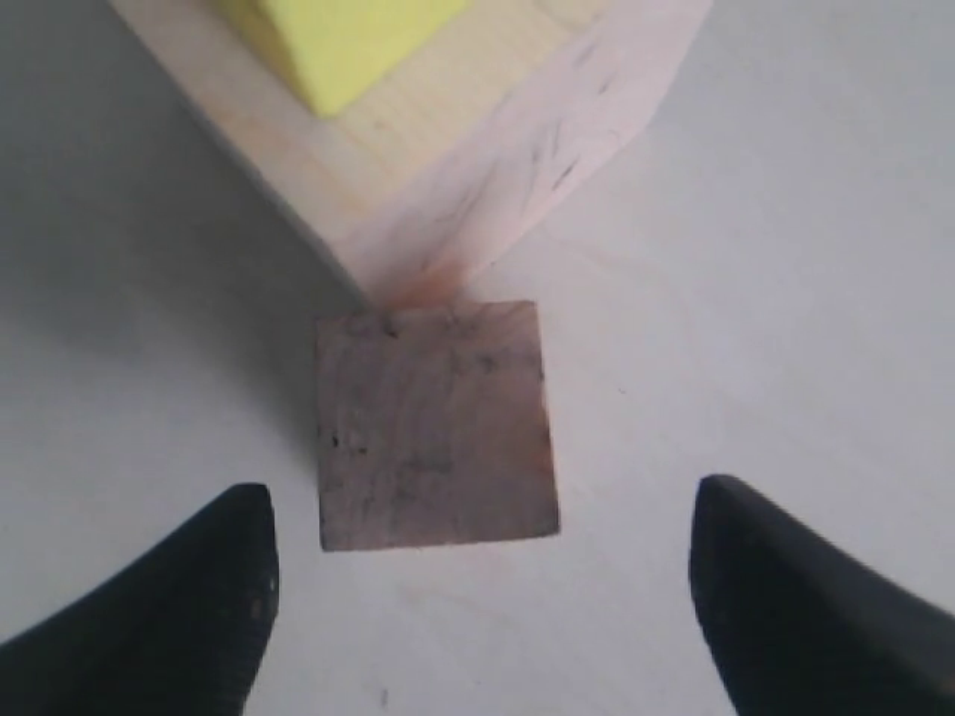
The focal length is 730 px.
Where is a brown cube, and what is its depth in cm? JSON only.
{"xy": [436, 431], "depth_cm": 11.9}
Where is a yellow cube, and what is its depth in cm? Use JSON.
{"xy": [330, 48], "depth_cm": 7.6}
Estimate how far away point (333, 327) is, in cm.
12.4
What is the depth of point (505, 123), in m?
0.10
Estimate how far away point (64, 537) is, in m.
0.16
